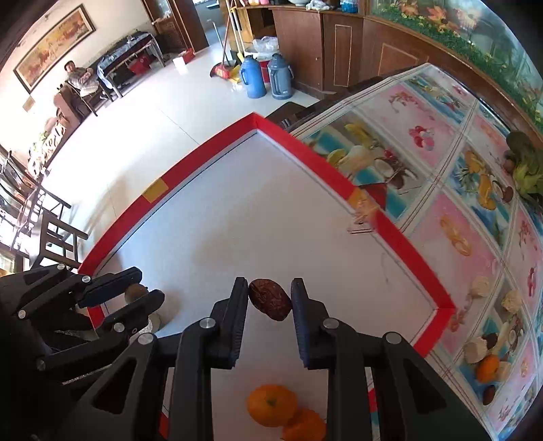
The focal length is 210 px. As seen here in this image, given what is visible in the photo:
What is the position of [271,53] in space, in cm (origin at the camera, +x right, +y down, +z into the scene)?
(1.6, -131.0, 114.6)

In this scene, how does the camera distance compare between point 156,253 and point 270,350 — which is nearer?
point 270,350

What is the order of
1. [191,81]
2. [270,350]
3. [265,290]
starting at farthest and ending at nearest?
[191,81]
[270,350]
[265,290]

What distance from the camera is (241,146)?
0.20 m

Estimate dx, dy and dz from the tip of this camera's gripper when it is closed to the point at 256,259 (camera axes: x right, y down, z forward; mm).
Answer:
(-11, -12, 37)

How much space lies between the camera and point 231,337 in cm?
7.4

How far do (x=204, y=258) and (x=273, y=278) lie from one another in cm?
6.0

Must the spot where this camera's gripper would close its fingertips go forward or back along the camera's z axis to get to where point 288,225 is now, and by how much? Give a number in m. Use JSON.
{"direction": "forward", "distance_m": 0.043}

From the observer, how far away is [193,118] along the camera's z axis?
1422mm

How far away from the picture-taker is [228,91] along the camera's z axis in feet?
4.95

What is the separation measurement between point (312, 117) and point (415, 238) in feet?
0.58

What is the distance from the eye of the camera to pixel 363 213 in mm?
143

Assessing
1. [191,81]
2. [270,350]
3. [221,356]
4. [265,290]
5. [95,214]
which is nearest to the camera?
[221,356]

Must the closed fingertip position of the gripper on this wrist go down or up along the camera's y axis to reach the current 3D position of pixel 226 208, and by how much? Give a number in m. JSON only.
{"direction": "up", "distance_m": 0.056}

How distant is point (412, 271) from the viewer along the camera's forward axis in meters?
0.14

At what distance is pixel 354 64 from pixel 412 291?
142.1 cm

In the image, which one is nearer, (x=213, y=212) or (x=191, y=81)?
(x=213, y=212)

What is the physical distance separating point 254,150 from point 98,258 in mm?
207

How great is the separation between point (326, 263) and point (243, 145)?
14.2cm

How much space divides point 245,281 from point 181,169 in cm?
13.2

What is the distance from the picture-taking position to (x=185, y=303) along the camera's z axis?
6.26 inches

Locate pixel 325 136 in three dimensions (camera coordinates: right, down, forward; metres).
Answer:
(0.061, -0.100, 0.205)

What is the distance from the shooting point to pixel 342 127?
208mm

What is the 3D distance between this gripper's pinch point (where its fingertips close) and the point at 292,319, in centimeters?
4.0

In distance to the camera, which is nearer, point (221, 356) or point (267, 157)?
point (221, 356)

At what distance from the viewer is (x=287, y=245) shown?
0.549 ft

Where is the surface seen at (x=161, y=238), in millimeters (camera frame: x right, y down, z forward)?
(-104, 9, 182)
